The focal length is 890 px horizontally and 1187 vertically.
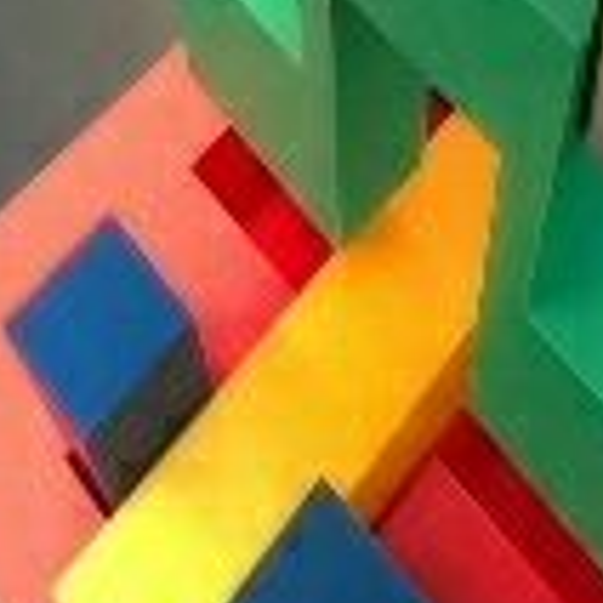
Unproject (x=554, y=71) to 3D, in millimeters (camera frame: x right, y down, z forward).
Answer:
(37, -25, 124)

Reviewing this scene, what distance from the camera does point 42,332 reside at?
20.3cm

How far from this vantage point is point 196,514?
0.214 metres

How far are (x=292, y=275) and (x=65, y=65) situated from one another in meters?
0.129

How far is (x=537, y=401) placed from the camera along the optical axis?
0.179 metres

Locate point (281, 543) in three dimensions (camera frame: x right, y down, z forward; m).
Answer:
(-0.003, 0.035, 0.181)

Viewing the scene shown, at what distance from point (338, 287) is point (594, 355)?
8.3cm

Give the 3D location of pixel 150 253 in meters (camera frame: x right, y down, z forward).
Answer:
(-0.044, -0.011, 0.273)

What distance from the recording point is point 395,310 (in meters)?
0.227

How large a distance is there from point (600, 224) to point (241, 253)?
0.125 metres

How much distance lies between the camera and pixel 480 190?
0.238m

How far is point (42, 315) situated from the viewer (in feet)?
0.670

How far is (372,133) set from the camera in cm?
20.8

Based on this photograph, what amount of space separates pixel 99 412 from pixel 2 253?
9.8 centimetres

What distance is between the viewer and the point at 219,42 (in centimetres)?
22.5

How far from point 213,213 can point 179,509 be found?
0.082 meters

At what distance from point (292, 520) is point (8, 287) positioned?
0.419 ft

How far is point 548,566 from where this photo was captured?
264 mm
